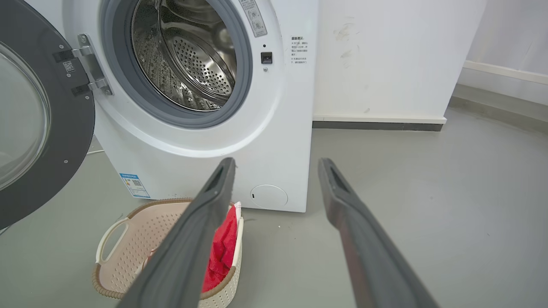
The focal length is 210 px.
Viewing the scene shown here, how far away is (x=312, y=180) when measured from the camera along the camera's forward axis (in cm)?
81.8

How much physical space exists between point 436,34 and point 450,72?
0.599 ft

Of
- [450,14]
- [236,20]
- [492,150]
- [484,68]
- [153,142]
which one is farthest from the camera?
[484,68]

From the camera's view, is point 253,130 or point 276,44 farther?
point 253,130

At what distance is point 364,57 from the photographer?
91.4cm

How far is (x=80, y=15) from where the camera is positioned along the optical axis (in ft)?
1.41

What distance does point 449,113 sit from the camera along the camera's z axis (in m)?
1.20

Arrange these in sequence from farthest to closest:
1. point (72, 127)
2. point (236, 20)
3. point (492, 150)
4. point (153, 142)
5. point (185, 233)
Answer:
1. point (492, 150)
2. point (153, 142)
3. point (72, 127)
4. point (236, 20)
5. point (185, 233)

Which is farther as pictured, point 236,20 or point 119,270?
point 119,270

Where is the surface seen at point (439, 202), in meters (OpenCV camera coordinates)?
(0.570, 0.172, 0.703)

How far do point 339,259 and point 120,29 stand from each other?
0.78m

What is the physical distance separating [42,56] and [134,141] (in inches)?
10.20

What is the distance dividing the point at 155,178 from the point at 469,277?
913 millimetres

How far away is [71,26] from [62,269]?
2.132ft

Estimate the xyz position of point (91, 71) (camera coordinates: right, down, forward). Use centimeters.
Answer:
(-42.0, -18.7, 48.1)

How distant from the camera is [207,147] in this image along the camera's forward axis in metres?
0.58

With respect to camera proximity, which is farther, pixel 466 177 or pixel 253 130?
pixel 466 177

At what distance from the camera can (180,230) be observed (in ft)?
0.23

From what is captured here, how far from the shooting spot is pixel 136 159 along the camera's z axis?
628 mm

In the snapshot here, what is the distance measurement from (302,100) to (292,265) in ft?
1.41

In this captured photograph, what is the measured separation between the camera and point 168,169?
631 millimetres

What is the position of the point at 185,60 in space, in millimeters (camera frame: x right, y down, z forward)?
(-337, -353, 818)

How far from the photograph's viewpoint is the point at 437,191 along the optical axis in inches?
29.27
